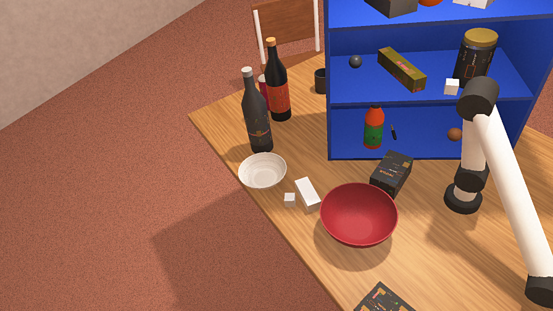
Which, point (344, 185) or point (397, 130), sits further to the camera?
point (397, 130)

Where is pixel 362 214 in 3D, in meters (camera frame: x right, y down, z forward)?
(0.233, 0.159, 0.961)

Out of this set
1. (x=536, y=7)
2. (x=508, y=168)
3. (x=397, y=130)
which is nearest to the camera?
(x=508, y=168)

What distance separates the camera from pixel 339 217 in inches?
37.77

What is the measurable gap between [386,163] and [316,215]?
24.7 centimetres

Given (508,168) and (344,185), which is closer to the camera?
(508,168)

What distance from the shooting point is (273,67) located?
1149 mm

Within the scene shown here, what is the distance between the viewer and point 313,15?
225.1 centimetres

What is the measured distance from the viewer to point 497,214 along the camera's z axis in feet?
3.007

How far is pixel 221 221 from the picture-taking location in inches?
81.59

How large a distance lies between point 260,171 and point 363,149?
1.100 feet

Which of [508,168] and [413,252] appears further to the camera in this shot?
[413,252]

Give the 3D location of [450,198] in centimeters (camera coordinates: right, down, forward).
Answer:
(45.5, 11.2, 92.7)

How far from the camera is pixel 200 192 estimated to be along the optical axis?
2256 mm

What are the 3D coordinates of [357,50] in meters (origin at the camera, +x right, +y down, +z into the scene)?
(0.253, -0.330, 1.115)

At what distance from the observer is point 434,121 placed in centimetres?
117.7

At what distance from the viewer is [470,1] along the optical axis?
0.803 metres

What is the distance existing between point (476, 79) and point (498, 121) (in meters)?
0.101

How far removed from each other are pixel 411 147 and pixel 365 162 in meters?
0.154

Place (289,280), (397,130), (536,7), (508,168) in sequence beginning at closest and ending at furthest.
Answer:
(508,168) → (536,7) → (397,130) → (289,280)

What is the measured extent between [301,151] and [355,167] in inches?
7.25

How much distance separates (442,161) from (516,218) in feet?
1.188

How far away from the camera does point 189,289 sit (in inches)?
70.76
